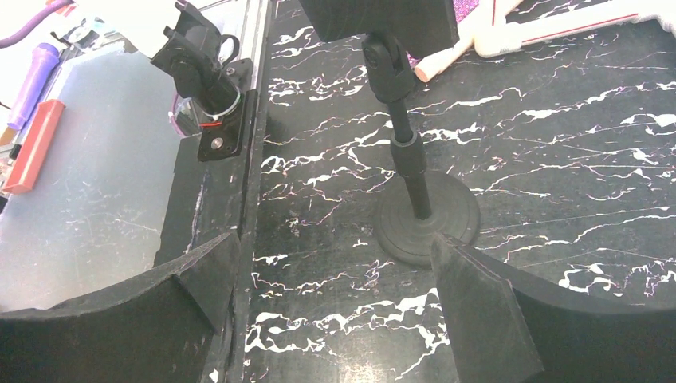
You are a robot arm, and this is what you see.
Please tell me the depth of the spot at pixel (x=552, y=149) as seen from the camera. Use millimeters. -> Around 358mm
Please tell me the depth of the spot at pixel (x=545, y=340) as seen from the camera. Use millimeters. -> Around 68mm
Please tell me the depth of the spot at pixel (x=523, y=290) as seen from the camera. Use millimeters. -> Around 82mm
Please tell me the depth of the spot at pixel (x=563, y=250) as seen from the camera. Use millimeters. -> Around 313mm
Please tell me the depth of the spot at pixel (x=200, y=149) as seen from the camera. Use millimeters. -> Around 521mm
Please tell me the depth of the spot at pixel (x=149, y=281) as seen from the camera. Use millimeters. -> Around 90mm
